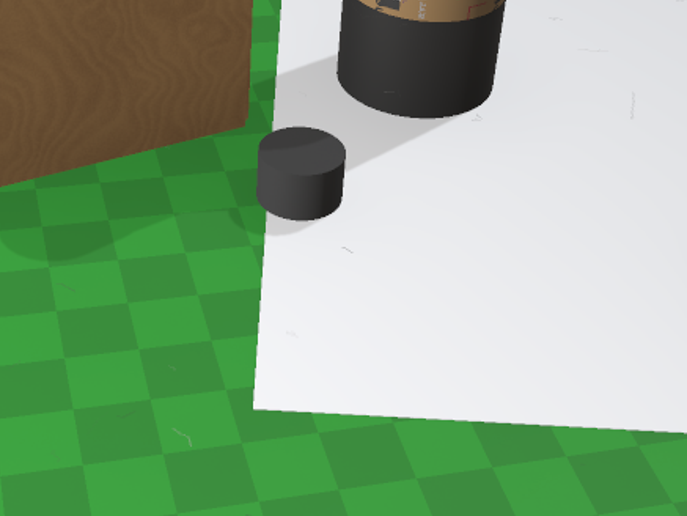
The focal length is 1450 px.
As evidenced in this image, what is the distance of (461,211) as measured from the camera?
487mm

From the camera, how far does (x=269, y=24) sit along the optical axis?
0.581m

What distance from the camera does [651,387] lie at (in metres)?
0.424

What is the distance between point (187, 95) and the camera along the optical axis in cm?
49.8

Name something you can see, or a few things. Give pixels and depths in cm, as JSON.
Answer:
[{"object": "cap", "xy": [301, 173], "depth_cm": 46.5}]

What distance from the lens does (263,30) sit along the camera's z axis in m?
0.577

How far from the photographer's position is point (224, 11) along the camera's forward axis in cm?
48.6
